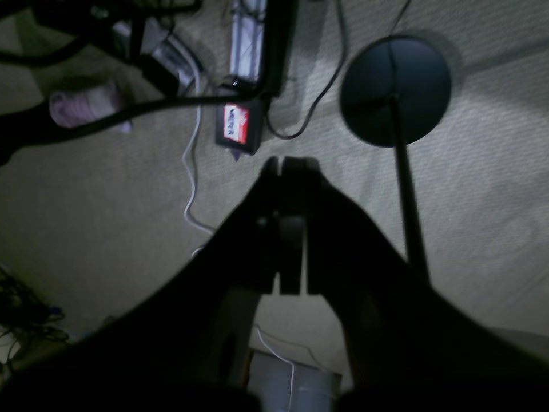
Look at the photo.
> Can you tell if the spot at x=326, y=94 is more than 10 centimeters away from the camera? Return a boolean.
True
> Measure how much further back the spot at x=359, y=64 is relative to the spot at x=499, y=372. (Unit: centimeters)
Roughly 26.7 centimeters.
> Tell me the distance between the camera and the spot at x=283, y=96. (Unit: centimeters)
Roughly 36.1 centimeters.
